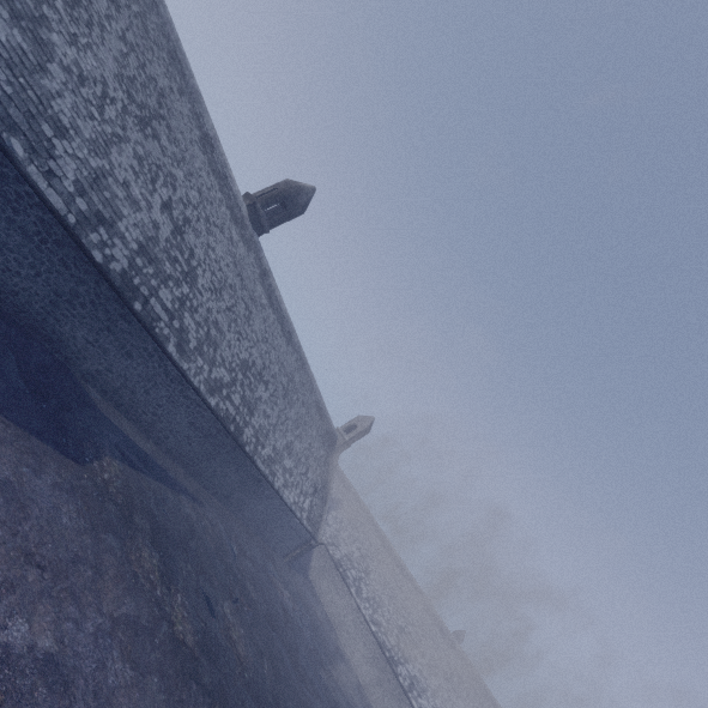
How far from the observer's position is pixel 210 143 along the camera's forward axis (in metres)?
16.9

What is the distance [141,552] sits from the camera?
10.6 meters

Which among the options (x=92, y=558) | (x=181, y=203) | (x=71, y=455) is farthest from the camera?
(x=181, y=203)

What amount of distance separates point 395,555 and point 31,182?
149ft

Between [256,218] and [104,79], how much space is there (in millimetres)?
8952

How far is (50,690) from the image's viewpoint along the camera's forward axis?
5.77 metres

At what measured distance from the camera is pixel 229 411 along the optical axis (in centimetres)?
1848

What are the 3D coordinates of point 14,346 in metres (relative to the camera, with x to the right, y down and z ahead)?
(-9.42, -0.19, 10.43)

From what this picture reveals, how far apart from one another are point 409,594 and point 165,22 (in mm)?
47125

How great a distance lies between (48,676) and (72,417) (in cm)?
718

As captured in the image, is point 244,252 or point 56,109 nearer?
point 56,109

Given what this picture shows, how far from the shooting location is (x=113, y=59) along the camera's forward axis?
1194 centimetres

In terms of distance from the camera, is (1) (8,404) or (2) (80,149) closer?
(1) (8,404)

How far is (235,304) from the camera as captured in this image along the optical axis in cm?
1913

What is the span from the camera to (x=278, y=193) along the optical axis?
794 inches

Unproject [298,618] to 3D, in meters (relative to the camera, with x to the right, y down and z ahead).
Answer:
(-3.59, 16.74, 23.73)

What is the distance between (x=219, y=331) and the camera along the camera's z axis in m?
17.8

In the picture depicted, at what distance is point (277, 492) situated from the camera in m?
24.0

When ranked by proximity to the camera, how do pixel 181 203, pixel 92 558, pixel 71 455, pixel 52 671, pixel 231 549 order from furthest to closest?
pixel 231 549 → pixel 181 203 → pixel 71 455 → pixel 92 558 → pixel 52 671

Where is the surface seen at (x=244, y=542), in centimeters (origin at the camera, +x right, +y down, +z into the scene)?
(-643, 1094, 2187)

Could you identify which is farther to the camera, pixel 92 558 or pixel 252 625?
pixel 252 625

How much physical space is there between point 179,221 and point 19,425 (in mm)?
9316

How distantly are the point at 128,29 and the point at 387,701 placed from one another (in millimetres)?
43992
